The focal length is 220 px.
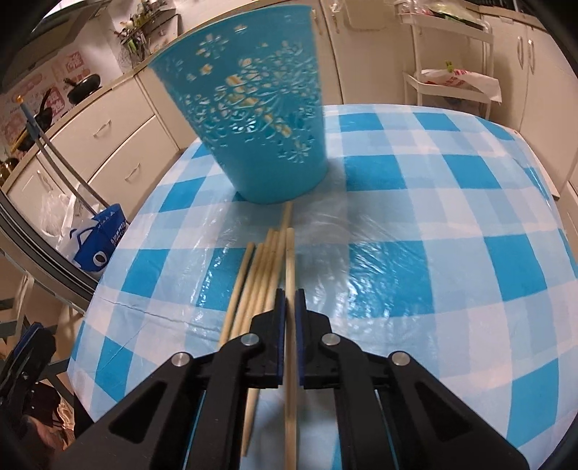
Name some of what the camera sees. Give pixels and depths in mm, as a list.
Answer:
- blue basket (253, 119): 131 mm
- desk (415, 270): 133 mm

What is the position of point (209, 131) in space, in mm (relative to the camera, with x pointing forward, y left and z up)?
(141, 60, 82)

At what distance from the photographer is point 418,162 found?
19.2 centimetres

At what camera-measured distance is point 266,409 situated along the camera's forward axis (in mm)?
104

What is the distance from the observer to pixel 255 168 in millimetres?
170

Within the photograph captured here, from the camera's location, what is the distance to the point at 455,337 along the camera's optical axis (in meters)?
0.098

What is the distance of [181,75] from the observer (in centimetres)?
9.8

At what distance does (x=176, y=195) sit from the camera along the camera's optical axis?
26.2 centimetres

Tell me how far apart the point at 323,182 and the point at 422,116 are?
0.206 m

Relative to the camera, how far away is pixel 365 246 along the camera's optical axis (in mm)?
155

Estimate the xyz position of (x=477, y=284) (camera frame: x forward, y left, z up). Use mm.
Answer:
(111, -128, -29)

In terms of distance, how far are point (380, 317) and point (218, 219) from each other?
16.9 centimetres

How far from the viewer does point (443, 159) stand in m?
0.186

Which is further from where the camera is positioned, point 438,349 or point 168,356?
point 168,356

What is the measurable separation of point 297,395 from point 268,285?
7.8 centimetres

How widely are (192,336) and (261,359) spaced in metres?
0.101

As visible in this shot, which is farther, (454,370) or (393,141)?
(393,141)

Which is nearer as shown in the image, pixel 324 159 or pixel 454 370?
pixel 454 370
